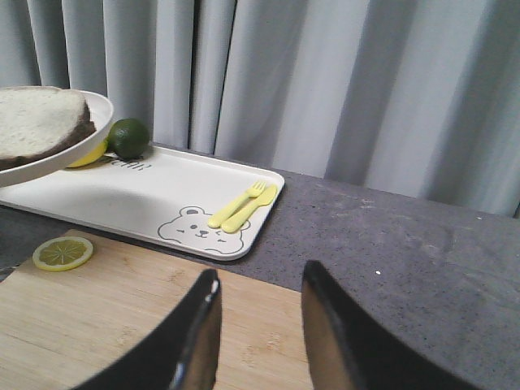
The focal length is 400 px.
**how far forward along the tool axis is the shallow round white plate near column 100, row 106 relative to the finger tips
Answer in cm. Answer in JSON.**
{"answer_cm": 34.8}

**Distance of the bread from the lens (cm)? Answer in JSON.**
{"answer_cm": 39.2}

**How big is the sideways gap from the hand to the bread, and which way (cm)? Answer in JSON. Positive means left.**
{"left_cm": 21.2}

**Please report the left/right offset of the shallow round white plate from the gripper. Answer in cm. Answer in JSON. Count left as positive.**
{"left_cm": 17.9}

